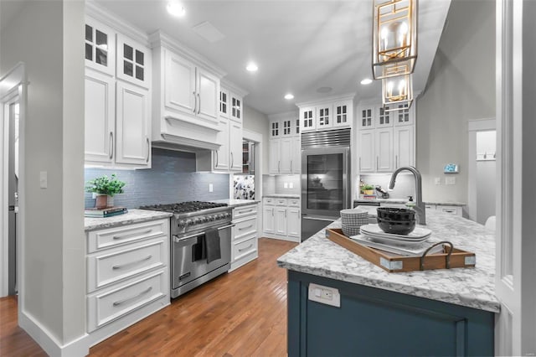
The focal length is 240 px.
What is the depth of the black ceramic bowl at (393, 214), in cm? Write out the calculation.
Endpoints: (376, 213), (415, 214)
Actual size ≈ 15.8 cm
Apparent size = √((415 - 376)² + (214 - 213)²) = 39 px
Distance from the camera = focal length × actual size / apparent size = 240 × 15.8 / 39 = 97.2 cm
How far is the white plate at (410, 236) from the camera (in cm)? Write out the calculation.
Endpoints: (359, 230), (431, 234)
Actual size ≈ 29.6 cm
Apparent size = √((431 - 359)² + (234 - 230)²) = 72 px
Distance from the camera = focal length × actual size / apparent size = 240 × 29.6 / 72 = 98.7 cm
